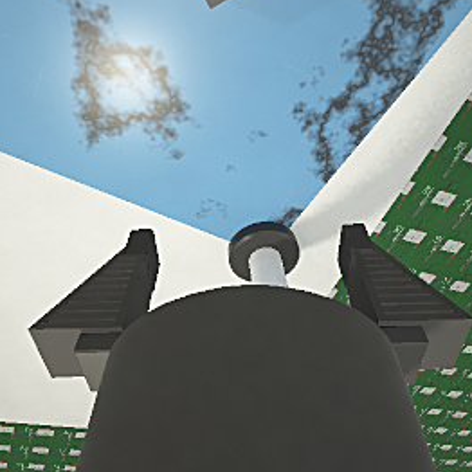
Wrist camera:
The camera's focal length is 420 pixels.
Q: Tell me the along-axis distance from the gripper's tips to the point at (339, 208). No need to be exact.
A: 29 cm
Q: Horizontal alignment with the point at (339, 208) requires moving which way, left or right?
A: right
